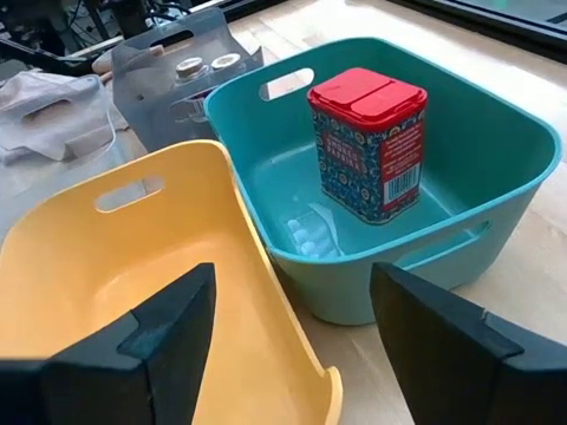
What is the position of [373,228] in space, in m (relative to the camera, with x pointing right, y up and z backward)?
(0.062, -0.011, -0.269)

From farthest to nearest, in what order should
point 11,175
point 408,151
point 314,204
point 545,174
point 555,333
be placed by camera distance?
point 11,175 → point 314,204 → point 408,151 → point 555,333 → point 545,174

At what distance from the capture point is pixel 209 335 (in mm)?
92

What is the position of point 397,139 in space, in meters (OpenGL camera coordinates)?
(0.065, 0.042, -0.225)

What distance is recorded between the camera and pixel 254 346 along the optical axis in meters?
0.224

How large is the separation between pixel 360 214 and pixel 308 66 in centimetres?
12.9

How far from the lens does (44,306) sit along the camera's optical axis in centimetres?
22.3

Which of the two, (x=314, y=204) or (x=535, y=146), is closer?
(x=535, y=146)

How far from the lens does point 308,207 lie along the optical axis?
29.7 centimetres

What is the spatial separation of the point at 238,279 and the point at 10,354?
0.442ft

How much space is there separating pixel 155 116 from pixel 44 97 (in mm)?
285

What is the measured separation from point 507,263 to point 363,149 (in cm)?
10.8

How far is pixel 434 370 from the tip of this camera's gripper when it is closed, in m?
0.044

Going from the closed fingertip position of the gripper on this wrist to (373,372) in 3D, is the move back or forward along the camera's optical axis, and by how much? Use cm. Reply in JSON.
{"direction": "forward", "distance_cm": 9.4}

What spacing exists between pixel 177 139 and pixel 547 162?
10.92 inches

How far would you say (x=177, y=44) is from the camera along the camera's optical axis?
484mm

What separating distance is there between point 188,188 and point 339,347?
0.153 meters

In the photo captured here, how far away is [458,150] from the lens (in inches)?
9.59

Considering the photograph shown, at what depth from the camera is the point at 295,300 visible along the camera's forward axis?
0.791 ft

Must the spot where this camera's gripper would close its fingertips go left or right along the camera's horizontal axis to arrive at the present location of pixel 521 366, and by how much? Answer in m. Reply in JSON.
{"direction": "right", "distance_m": 0.032}

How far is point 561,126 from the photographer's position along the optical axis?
0.993ft

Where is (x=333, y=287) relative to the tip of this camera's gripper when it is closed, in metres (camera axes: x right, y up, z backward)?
(0.020, -0.015, -0.065)

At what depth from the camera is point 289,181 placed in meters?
0.322

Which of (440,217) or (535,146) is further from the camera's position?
(440,217)

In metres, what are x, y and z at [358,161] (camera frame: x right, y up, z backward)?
(0.046, 0.032, -0.242)

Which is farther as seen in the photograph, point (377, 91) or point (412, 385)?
point (377, 91)

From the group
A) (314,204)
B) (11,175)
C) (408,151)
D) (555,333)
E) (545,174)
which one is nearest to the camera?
(545,174)
